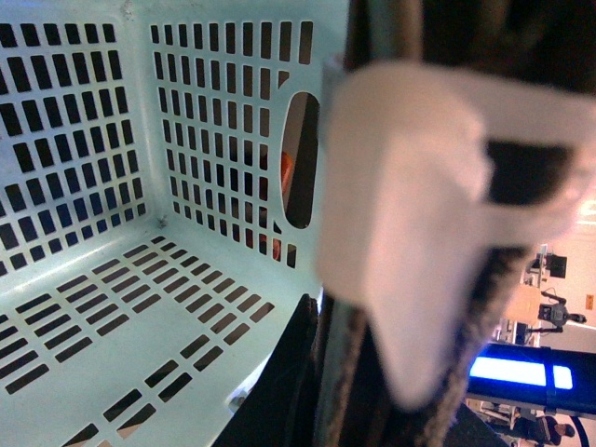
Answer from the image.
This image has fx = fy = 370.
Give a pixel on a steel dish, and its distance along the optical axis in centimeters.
I don't see a steel dish.
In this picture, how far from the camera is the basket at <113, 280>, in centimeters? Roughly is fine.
32 cm.
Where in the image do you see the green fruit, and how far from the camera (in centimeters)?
I'd need a view that shows the green fruit, and this one doesn't.
